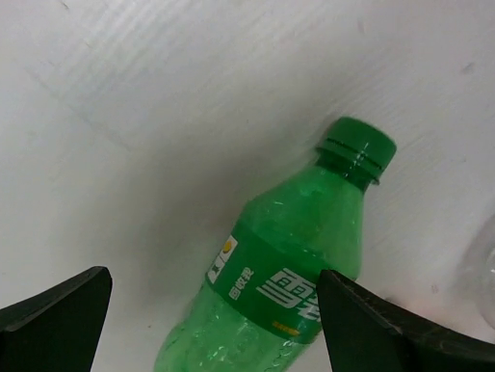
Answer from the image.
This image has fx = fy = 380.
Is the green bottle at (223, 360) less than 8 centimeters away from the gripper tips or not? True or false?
true
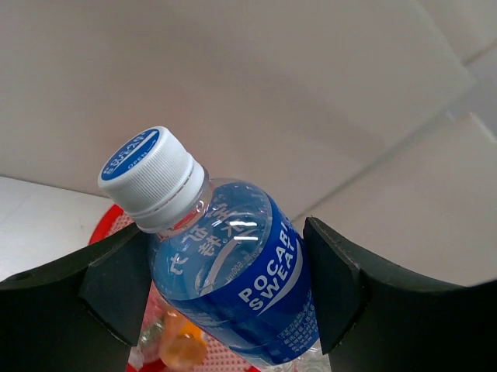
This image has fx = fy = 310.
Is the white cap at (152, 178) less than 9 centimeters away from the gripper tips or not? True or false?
true
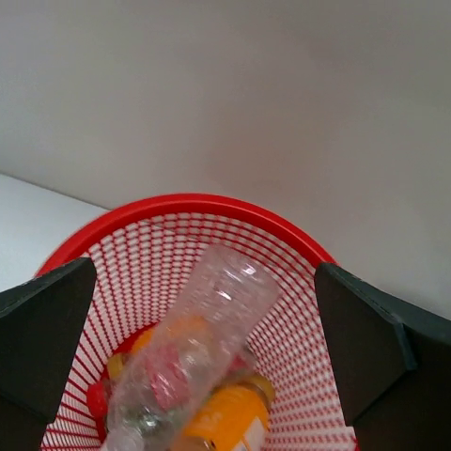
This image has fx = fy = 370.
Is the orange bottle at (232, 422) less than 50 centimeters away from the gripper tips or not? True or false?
true
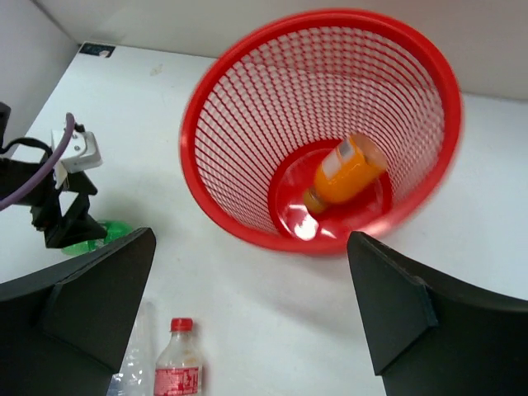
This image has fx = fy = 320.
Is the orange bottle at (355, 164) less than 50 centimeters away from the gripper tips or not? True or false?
true
